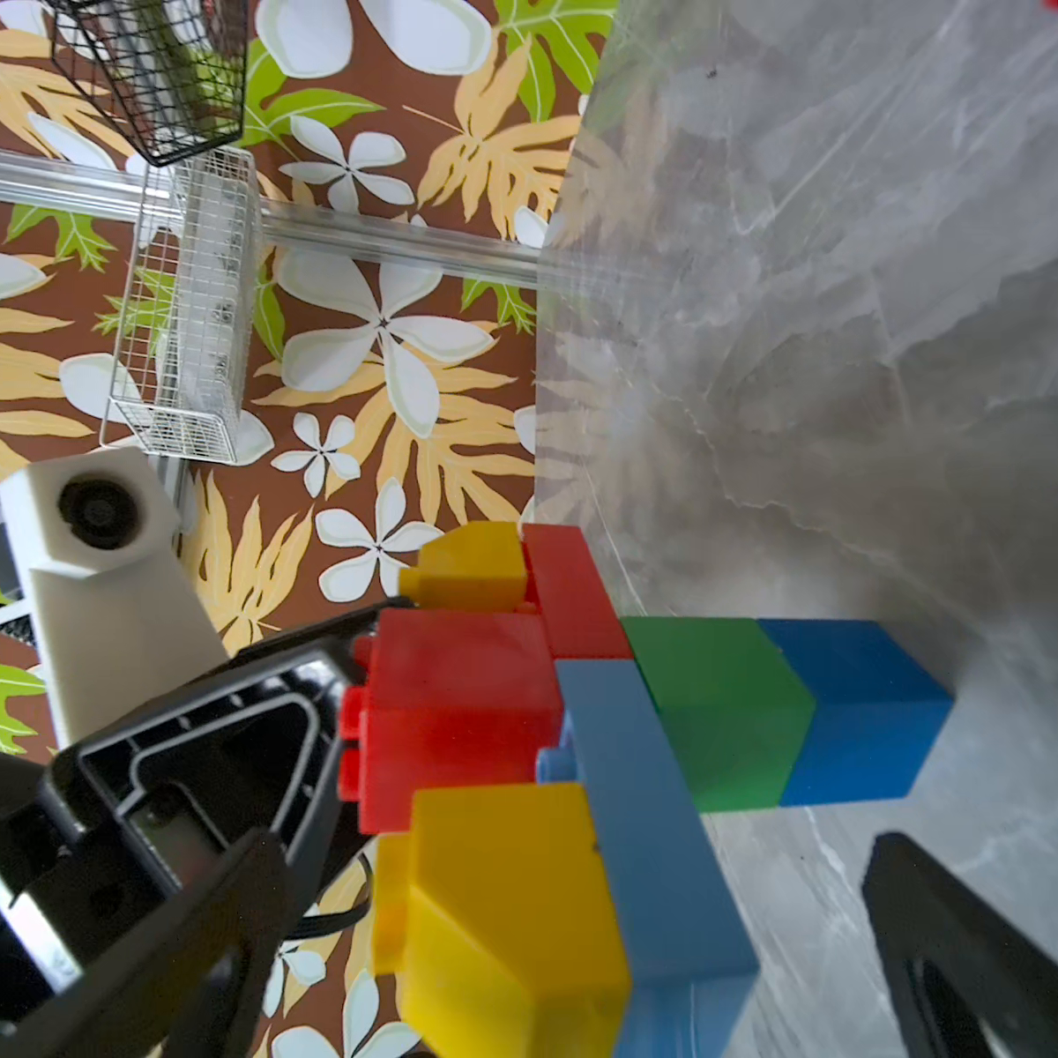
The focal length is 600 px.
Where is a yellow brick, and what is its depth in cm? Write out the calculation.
Pixel: (468, 575)
Opposite edges: (414, 566), (525, 566)
Apparent span = 525 − 414 = 111 px
True span ≈ 3.0 cm
Depth = focal length × true span / apparent span = 600 × 3.0 / 111 = 16.2 cm
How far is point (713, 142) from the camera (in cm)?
28.4
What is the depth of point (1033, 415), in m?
0.128
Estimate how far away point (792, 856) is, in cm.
20.1
